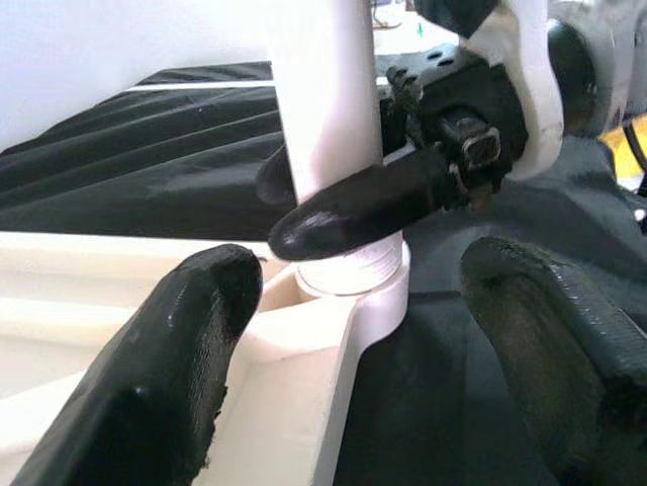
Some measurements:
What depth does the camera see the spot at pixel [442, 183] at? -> 14.2 cm
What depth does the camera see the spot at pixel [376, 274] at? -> 18.1 cm
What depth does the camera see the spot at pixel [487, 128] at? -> 13.7 cm
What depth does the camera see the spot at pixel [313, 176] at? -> 15.0 cm
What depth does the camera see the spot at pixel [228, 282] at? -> 8.4 cm
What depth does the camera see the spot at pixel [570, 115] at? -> 15.6 cm
